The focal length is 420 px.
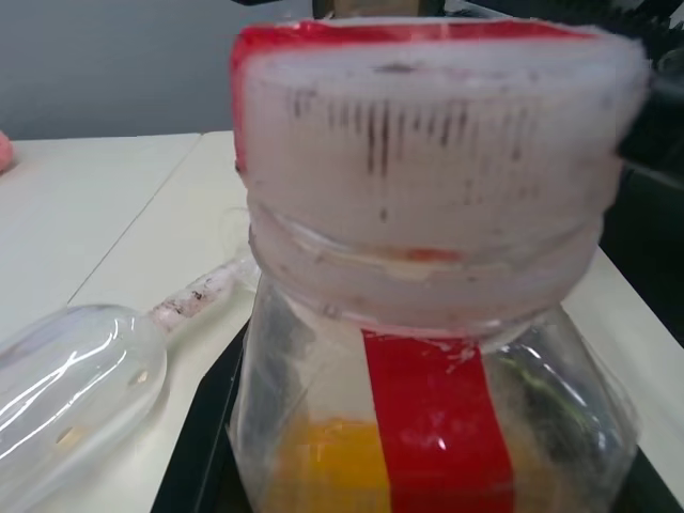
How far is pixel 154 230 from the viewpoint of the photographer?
1.196 feet

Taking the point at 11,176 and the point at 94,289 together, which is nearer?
the point at 94,289

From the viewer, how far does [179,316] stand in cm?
22.1

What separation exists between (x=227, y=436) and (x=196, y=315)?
0.222m

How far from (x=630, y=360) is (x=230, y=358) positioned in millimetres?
239

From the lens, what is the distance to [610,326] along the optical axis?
0.248 meters

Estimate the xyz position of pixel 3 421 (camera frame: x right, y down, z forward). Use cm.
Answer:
(-13.3, 6.3, 16.3)

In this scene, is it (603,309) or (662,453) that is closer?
(662,453)

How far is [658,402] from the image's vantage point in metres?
0.208

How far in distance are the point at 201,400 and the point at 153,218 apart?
0.355 m

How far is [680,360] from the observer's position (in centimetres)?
22.8

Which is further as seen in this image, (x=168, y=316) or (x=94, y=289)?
(x=94, y=289)

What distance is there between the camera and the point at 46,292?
0.307 meters

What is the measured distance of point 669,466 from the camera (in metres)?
0.183

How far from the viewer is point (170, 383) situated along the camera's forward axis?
0.231 metres

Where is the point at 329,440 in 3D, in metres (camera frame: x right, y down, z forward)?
(-0.002, 0.028, 0.066)

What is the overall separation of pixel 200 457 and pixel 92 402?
157 millimetres
